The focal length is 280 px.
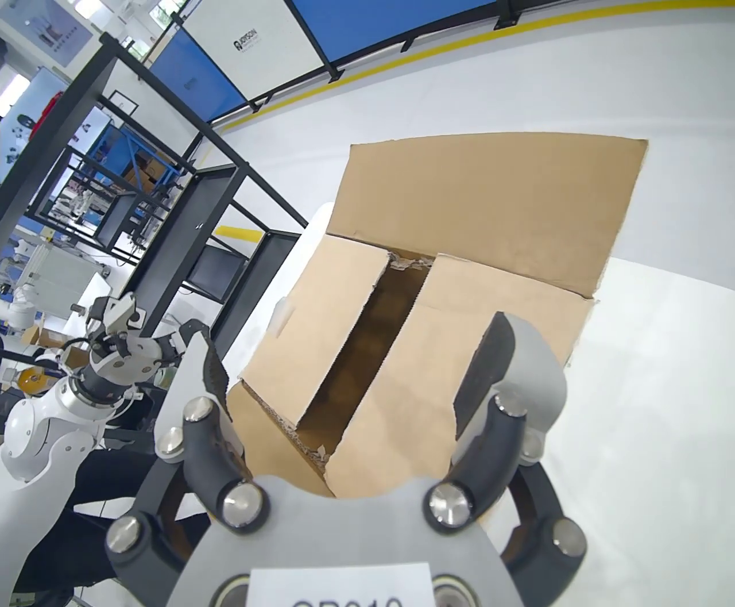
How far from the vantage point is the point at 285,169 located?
2.192 metres

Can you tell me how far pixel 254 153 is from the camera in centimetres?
264.0

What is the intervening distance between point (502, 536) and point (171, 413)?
364 millimetres

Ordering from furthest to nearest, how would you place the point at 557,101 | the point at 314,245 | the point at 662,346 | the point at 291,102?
the point at 291,102, the point at 557,101, the point at 314,245, the point at 662,346

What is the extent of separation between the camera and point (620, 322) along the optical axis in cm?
30.0

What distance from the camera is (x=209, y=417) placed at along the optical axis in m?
0.077

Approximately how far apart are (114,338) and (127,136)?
3.511m

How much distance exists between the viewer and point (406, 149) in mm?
314

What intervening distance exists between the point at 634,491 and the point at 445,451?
215 millimetres

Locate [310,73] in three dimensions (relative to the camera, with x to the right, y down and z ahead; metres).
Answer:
(-0.444, -2.088, 2.421)

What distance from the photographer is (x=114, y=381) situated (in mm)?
341

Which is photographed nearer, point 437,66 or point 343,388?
point 343,388

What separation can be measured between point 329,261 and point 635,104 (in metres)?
1.515

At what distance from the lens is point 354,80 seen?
2233mm

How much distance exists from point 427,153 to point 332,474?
33.3 cm

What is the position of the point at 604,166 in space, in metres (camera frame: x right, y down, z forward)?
(0.184, -0.102, 0.194)

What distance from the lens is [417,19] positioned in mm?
1698

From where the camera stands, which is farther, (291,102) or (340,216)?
(291,102)

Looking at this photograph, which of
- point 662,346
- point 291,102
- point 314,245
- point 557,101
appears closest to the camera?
point 662,346

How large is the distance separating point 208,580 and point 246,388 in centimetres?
32.9

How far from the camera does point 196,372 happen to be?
3.72 inches

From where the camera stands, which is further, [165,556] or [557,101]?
[557,101]

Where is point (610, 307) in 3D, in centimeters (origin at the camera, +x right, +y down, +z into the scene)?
(29.4, 0.5, 31.0)
